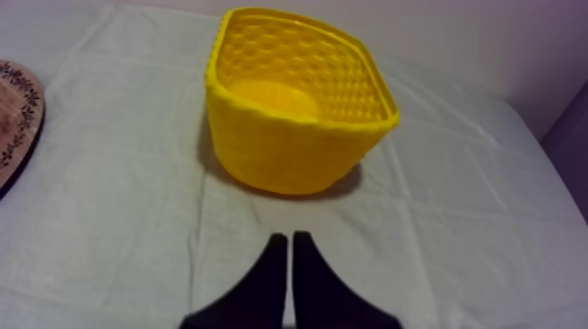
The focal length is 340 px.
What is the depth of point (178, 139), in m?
0.35
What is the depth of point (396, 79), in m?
0.59
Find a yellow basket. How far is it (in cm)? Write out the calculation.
Position in the image: (315, 135)
Opposite edges: (206, 81), (386, 132)
Size in pixels = √((386 − 206)² + (132 − 81)²) = 187 px
Real size ≈ 15.4 cm
Depth = focal length × real size / size in pixels = 340 × 15.4 / 187 = 28.0 cm
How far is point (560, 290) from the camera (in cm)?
35.1
